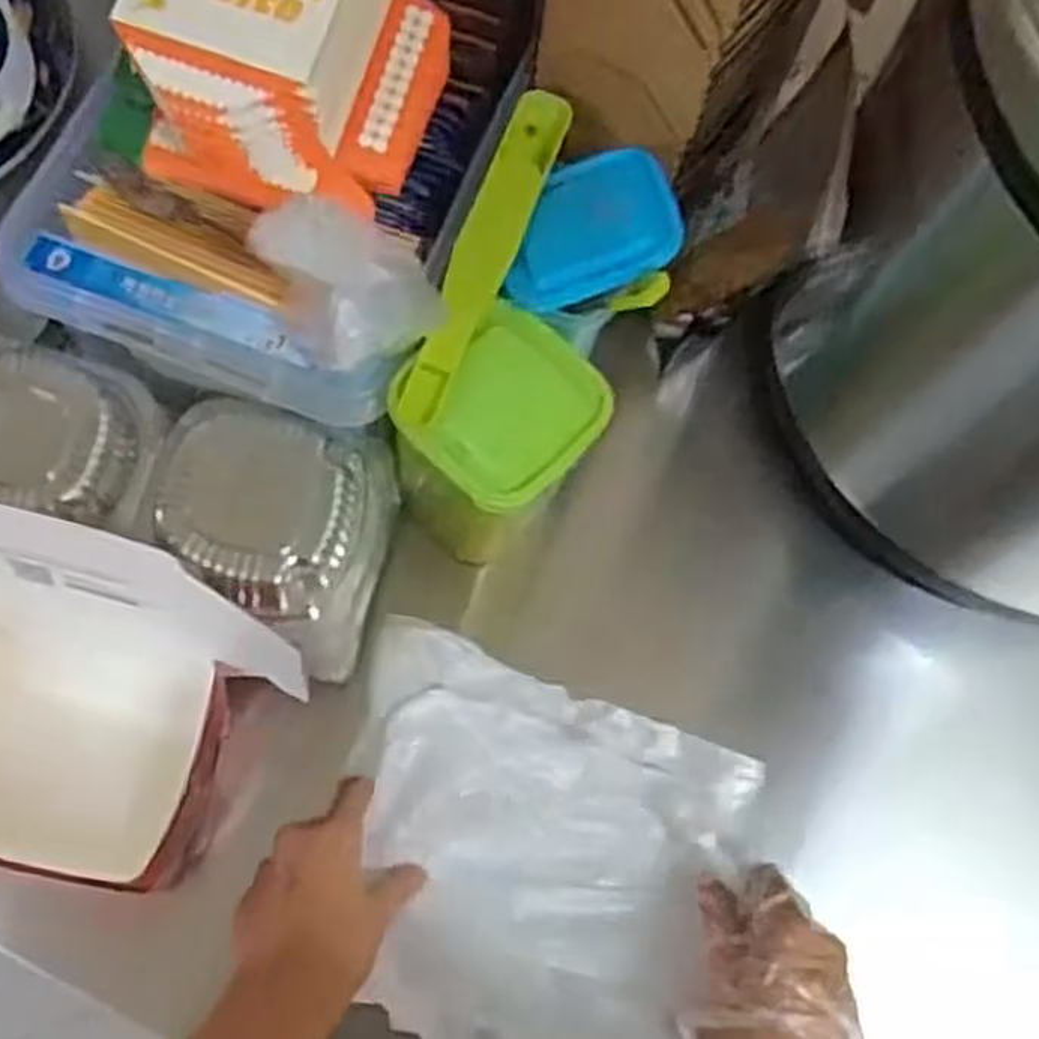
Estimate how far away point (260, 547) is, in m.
0.580
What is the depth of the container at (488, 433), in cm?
64.1
